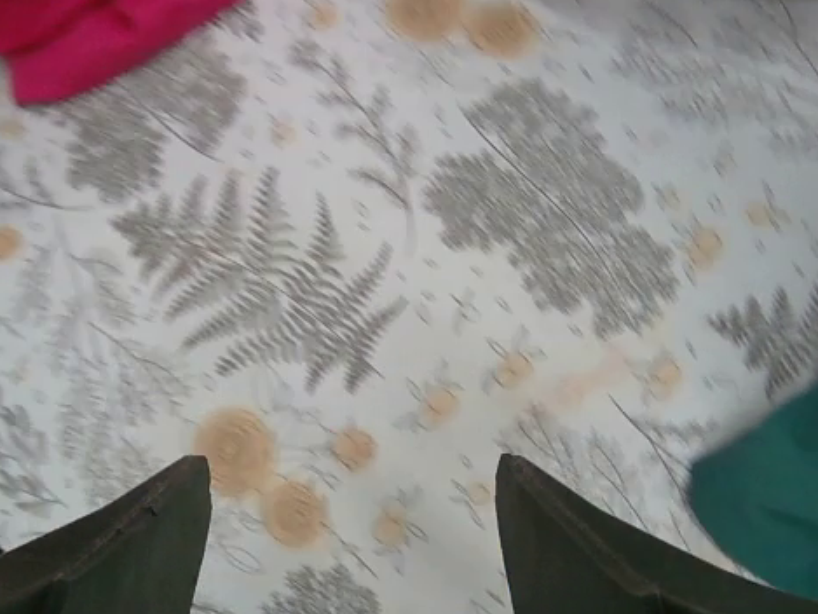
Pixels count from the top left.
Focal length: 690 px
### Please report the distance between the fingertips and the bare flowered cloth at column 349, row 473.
roughly 6.1 in

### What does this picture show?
A white surface printed with grey leaves and tan circles, with a pinkish-red item at the top left, a dark green one at the right, and two dark gripper fingers at the bottom.

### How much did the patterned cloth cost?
Can't tell from the photo.

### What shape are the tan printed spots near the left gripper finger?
Roughly round.

